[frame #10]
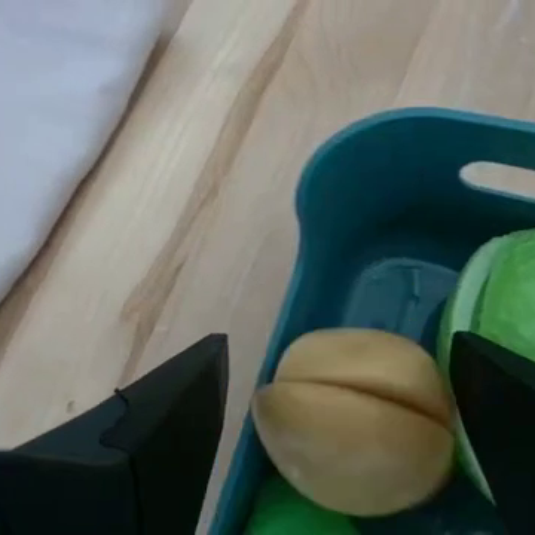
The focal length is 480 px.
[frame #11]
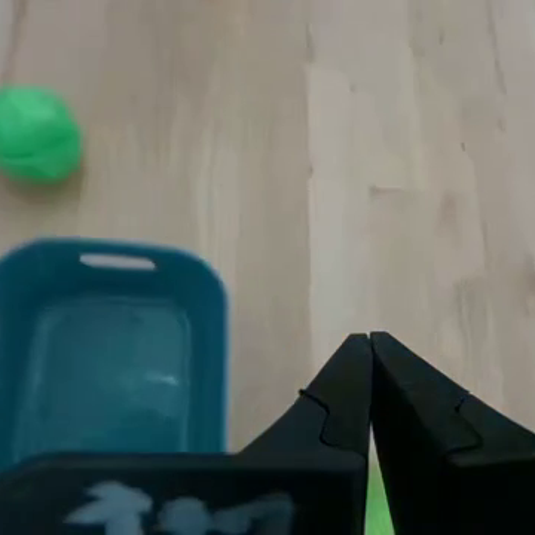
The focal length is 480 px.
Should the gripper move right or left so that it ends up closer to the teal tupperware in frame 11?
left
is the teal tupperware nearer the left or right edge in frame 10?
right
